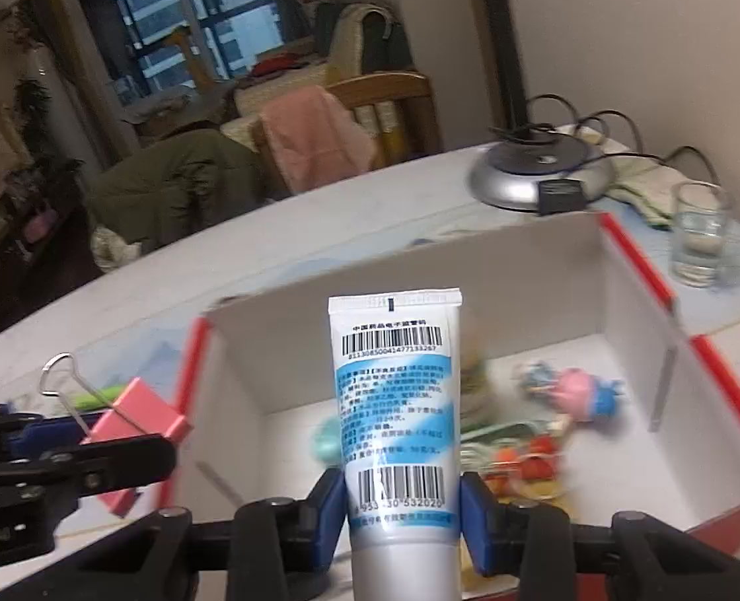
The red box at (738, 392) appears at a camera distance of 166mm.
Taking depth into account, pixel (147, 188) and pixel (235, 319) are 1178mm apart.
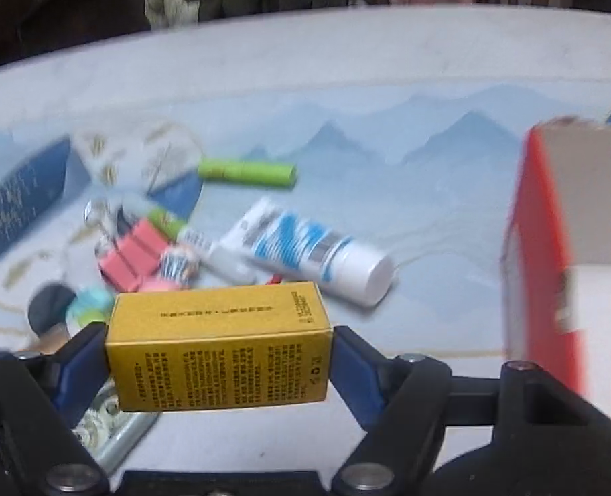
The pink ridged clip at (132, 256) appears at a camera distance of 347mm.
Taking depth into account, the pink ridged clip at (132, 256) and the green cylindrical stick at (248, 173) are 115mm apart.
